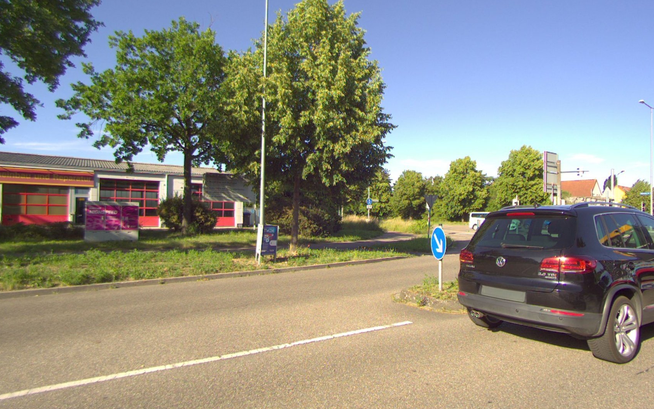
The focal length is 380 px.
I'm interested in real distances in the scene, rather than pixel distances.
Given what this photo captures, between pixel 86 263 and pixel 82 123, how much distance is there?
10.1 metres

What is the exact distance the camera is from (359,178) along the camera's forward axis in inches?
553

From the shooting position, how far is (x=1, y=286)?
7.77 metres

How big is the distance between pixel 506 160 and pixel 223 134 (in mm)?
59108

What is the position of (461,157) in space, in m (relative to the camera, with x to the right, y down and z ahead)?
(25.05, -8.48, 70.53)

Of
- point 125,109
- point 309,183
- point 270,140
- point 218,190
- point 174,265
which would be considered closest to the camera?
point 174,265

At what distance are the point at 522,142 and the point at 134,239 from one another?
6190 centimetres

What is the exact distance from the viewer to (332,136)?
12.1 m

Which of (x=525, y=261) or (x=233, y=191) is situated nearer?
(x=525, y=261)

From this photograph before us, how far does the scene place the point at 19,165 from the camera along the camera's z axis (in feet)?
81.6

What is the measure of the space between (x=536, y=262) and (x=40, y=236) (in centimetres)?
1877

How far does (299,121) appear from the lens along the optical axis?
39.6 ft

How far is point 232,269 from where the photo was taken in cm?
1034

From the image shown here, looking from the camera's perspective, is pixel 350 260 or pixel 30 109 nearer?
pixel 30 109

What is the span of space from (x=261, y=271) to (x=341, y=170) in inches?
221

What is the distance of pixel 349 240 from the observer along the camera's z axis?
2125 cm

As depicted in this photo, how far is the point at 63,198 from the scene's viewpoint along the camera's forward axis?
86.4 ft

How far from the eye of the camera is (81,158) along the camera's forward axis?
3057 centimetres

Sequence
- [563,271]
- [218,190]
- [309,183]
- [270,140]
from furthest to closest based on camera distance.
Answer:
[218,190], [309,183], [270,140], [563,271]

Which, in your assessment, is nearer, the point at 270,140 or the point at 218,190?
the point at 270,140

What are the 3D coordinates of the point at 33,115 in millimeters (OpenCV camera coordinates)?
(-7965, -2331, 10456)

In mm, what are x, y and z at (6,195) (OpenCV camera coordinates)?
(-20649, -593, 24808)

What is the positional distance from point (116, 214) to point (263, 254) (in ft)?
28.2
